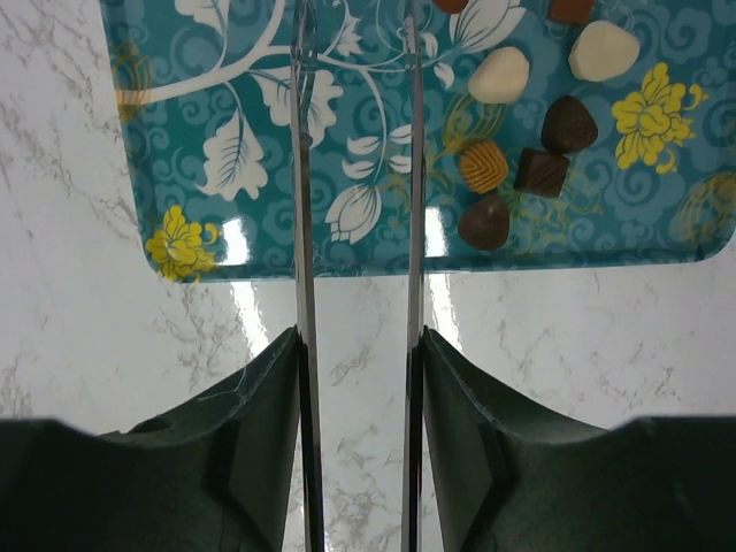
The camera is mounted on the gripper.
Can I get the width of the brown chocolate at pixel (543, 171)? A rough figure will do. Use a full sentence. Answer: From the image, the width of the brown chocolate at pixel (543, 171) is estimated at 27mm.
